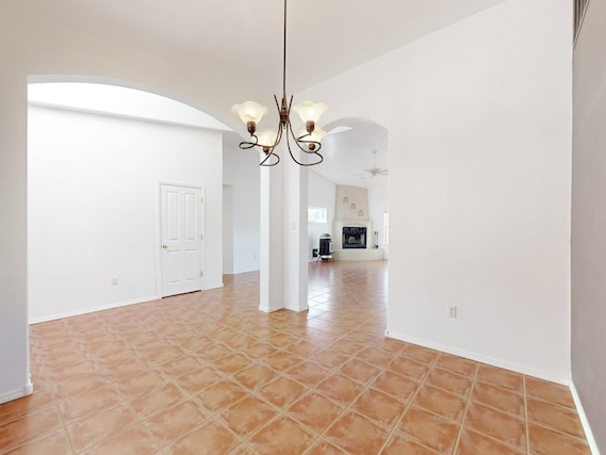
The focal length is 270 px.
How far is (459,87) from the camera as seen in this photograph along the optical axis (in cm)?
261

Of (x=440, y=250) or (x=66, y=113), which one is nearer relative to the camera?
(x=440, y=250)

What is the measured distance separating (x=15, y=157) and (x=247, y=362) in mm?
2438

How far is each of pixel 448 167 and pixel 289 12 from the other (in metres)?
2.01

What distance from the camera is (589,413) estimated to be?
1.66 m

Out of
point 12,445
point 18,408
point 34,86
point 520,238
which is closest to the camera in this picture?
point 12,445

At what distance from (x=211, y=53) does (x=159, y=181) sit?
8.07ft

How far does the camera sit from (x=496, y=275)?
8.08 ft

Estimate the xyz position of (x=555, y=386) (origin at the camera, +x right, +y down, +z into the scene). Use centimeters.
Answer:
(193, 122, 217)

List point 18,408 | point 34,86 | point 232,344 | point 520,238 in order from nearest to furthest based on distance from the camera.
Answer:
point 18,408, point 520,238, point 232,344, point 34,86

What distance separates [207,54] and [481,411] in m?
3.95

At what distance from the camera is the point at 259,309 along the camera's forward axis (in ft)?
13.2

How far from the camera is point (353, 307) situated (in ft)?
13.7

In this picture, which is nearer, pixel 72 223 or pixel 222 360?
pixel 222 360

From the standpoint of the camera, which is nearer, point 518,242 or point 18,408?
point 18,408

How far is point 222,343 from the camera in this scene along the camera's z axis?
9.37ft

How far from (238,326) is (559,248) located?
10.5 ft

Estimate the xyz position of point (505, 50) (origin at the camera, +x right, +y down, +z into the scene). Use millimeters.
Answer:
(1710, -1500, 2391)

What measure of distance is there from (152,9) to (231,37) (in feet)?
2.28

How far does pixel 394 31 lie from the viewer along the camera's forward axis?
2.66 m

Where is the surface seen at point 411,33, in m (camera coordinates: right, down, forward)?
(1.05, -1.89, 2.71)

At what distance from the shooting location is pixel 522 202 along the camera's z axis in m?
2.34

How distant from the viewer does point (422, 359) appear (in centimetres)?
257
